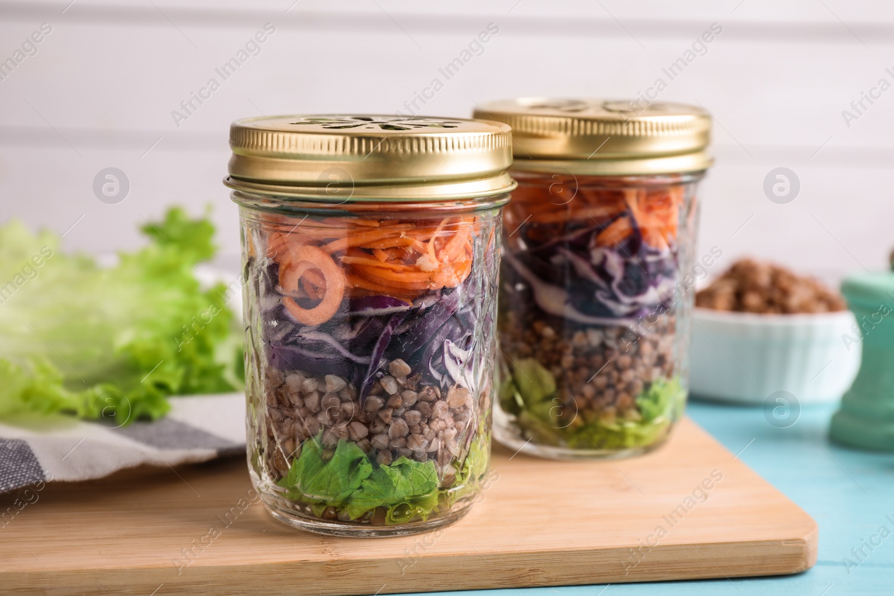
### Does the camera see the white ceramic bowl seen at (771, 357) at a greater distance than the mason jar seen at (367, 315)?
Yes

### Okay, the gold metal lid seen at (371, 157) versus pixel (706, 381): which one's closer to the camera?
The gold metal lid seen at (371, 157)

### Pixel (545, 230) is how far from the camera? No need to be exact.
Roughly 511 millimetres

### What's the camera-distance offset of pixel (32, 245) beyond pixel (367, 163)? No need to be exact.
Roughly 220 millimetres

